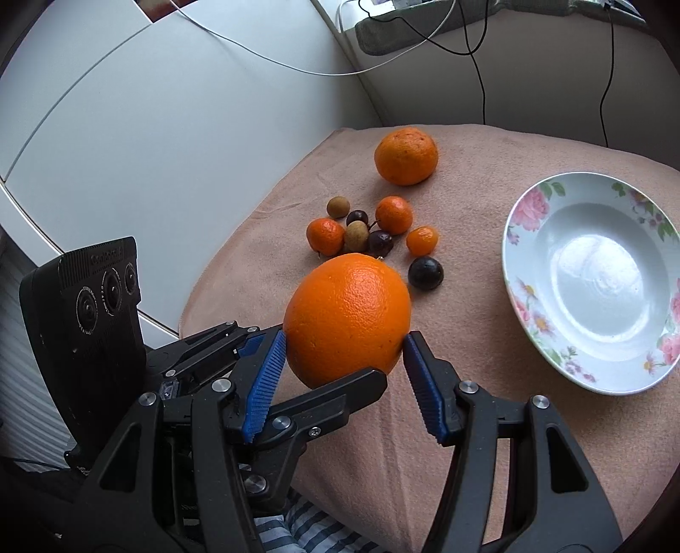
Q: Estimate the distance from the camera to the small fruit at (363, 232). [centimeters]
A: roughly 24.5cm
Q: How much deeper does the spot at (237, 151) sit in the image than the blanket at (399, 454)? [centimeters]
A: roughly 22.4cm
Q: Find the distance between the big orange at (346, 317) and the camera. [centimeters]
A: roughly 10.6cm
Q: Tell me by how much the spot at (474, 315) is farther from the camera than the spot at (522, 291). [centimeters]
A: roughly 3.1cm
